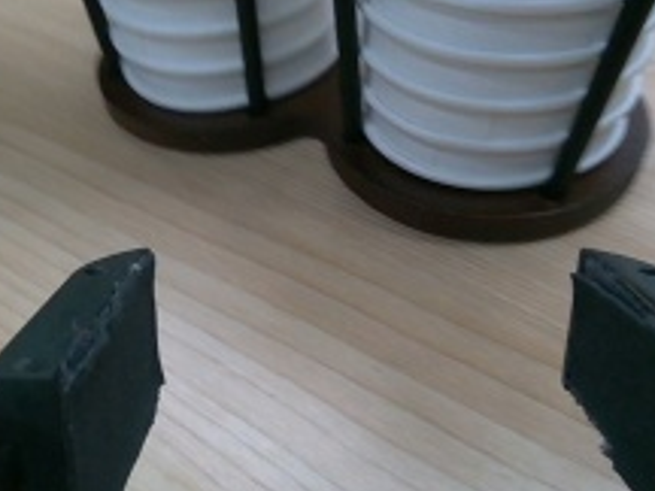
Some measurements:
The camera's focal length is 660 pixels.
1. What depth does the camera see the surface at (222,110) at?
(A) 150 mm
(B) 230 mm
B
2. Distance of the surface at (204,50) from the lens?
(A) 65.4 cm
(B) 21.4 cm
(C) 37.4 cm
B
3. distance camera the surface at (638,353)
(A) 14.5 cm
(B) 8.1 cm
B
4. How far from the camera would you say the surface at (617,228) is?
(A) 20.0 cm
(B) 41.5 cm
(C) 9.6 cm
A
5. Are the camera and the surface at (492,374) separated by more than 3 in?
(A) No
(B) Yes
B
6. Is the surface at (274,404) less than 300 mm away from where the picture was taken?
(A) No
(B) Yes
B
